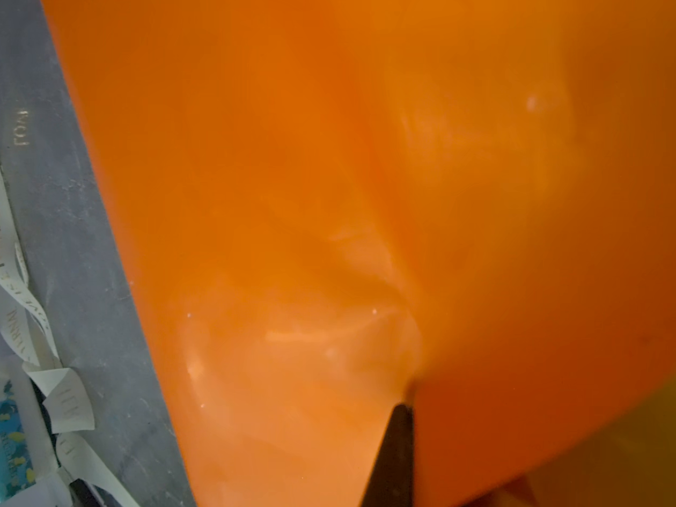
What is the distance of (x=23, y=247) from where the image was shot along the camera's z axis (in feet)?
1.282

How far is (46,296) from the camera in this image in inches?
14.84

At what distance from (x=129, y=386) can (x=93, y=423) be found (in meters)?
0.125

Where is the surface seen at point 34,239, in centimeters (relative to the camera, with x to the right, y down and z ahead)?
(-24.3, -1.4, 35.5)

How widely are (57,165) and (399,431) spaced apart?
27.4 centimetres

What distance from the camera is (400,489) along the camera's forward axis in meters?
0.068

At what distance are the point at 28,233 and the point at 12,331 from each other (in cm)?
12.1

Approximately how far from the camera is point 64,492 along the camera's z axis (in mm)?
540

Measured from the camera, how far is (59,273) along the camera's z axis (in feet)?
1.065

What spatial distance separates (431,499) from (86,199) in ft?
0.808

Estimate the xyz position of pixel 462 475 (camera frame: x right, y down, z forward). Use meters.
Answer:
(0.031, 0.051, 0.089)

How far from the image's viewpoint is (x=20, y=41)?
9.81 inches

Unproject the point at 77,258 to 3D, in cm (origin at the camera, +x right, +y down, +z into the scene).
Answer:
(-16.9, 0.1, 28.4)

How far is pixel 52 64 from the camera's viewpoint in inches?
8.59

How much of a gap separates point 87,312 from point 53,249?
58 millimetres

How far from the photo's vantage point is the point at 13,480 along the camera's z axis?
51.1 centimetres

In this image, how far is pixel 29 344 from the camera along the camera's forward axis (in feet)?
1.386

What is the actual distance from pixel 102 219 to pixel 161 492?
17.8 centimetres
